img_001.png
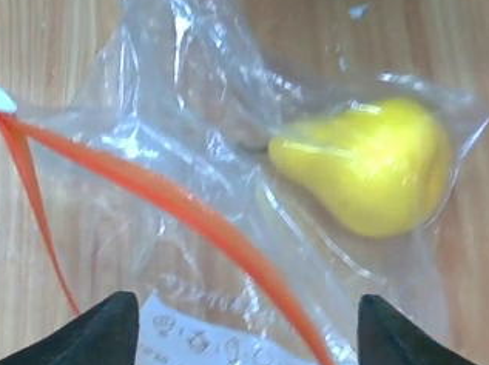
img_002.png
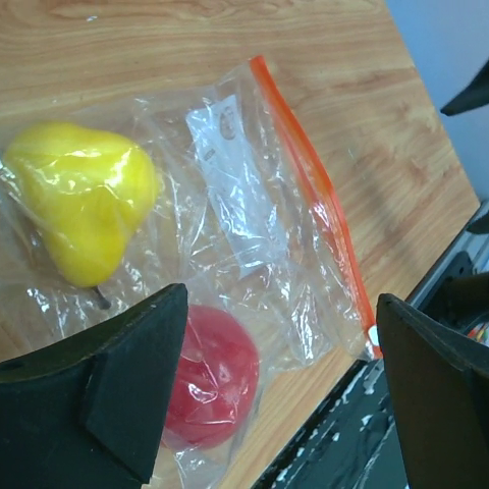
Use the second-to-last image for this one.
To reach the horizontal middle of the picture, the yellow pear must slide left.
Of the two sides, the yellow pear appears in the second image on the left.
